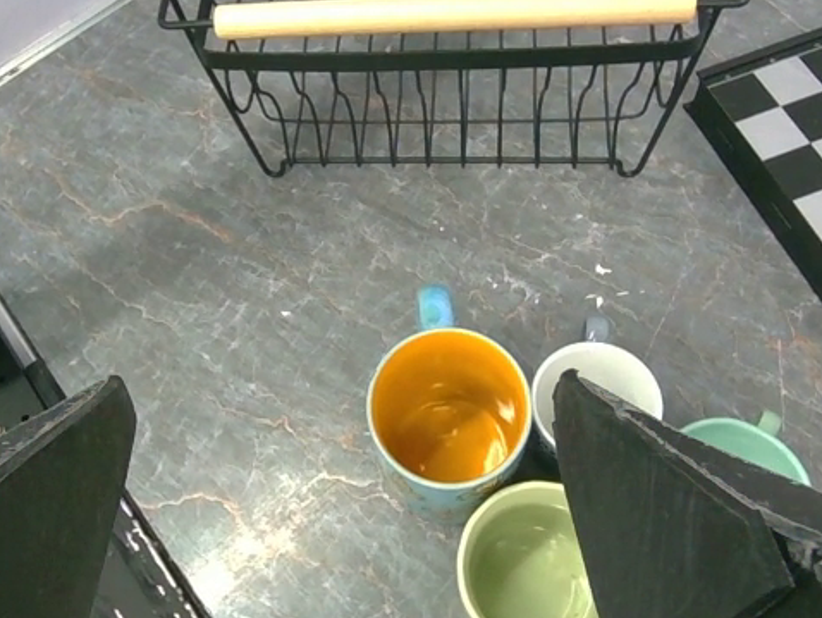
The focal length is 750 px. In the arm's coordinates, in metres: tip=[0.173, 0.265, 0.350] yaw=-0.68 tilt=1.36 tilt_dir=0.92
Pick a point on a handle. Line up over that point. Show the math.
Handle: pixel (578, 6)
Going straight down, the gripper lands at: (422, 593)
Error right in the picture ≈ 0.100 m
Error up in the picture ≈ 0.252 m
Picture right, in the arm's axes = (cos(yaw), sin(yaw)) = (cos(-0.68), sin(-0.68)) = (0.778, -0.629)
Picture up, in the arm's axes = (-sin(yaw), cos(yaw)) = (0.629, 0.778)
Move = error right × picture right + error up × picture up = 0.100 × (0.778, -0.629) + 0.252 × (0.629, 0.778) = (0.236, 0.133) m
Goal = tip + move = (0.173, 0.265) + (0.236, 0.133) = (0.409, 0.398) m
Length of the move = √(0.236² + 0.133²) = 0.271 m
Lined up before moving (within 0.02 m)? 0.271 ≥ 0.02, so no
